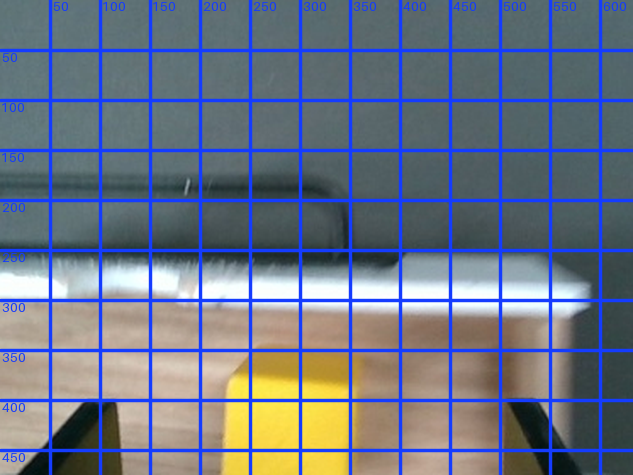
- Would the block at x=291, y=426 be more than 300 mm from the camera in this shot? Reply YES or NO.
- NO.
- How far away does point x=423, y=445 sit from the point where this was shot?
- 301 mm.
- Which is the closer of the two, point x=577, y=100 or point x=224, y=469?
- Point x=224, y=469.
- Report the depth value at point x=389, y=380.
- 299 mm.
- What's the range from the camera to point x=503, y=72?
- 388 mm.
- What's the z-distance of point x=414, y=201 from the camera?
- 405 mm.
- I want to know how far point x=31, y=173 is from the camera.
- 427 mm.
